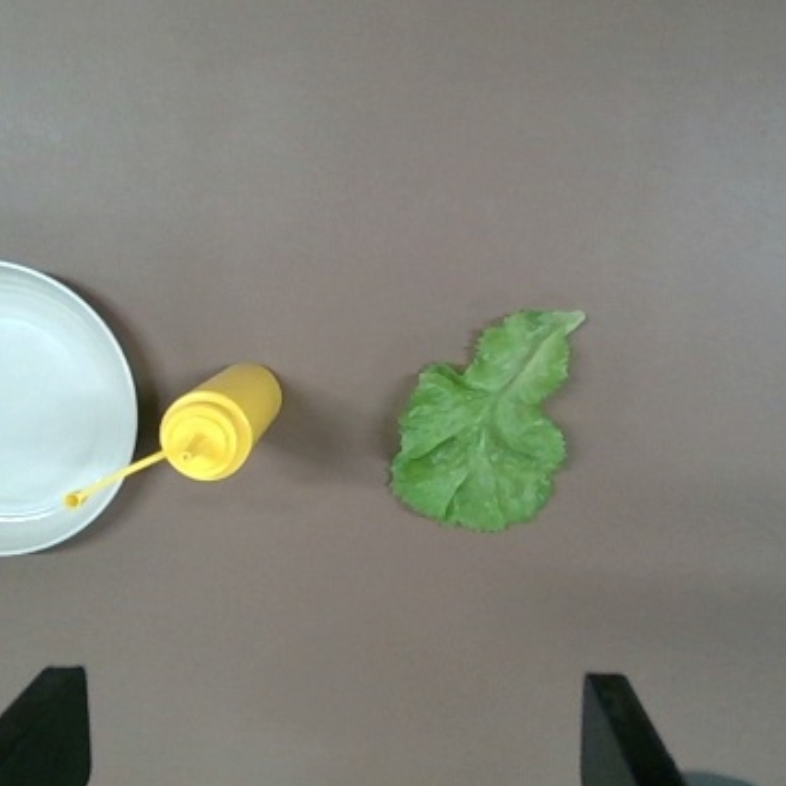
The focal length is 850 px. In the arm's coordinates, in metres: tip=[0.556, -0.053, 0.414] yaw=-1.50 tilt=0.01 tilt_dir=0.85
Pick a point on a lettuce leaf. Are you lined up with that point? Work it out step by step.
Lettuce leaf: at (483, 453)
Going straight down, the gripper lands at: (383, 408)
Offset right in the picture ≈ 0.068 m
Offset up in the picture ≈ -0.029 m
Picture right, in the arm's axes = (cos(yaw), sin(yaw)) = (cos(-1.50), sin(-1.50)) = (0.071, -0.997)
Picture up, in the arm's axes = (-sin(yaw), cos(yaw)) = (0.997, 0.071)
Move = offset right * picture right + offset up * picture up = 0.068 * (0.071, -0.997) + (-0.029) * (0.997, 0.071) = (-0.024, -0.070) m
Goal = tip + move = (0.556, -0.053) + (-0.024, -0.070) = (0.532, -0.123) m
Distance to move = sqrt((-0.024)^2 + (-0.070)^2) = 0.074 m
Lined up (within 0.02 m)? 0.074 >= 0.02, so no
